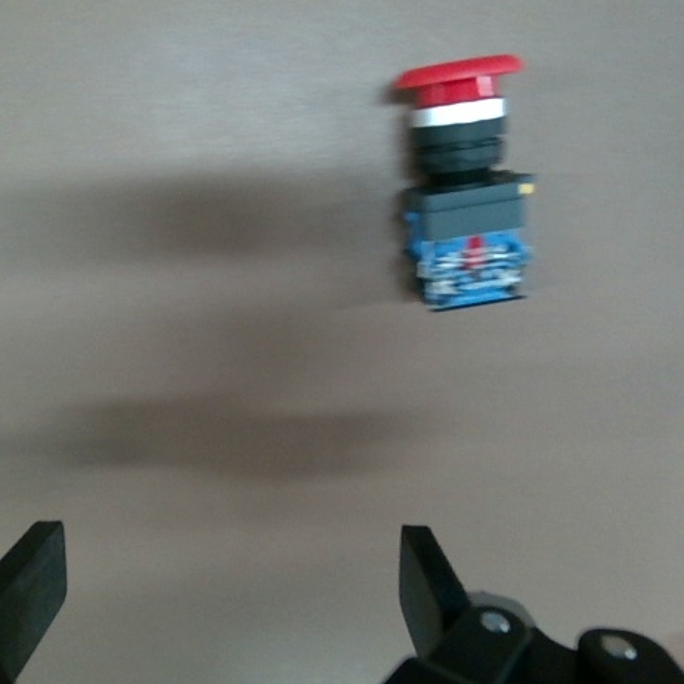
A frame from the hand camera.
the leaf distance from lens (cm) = Leaf not visible.
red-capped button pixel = (464, 180)
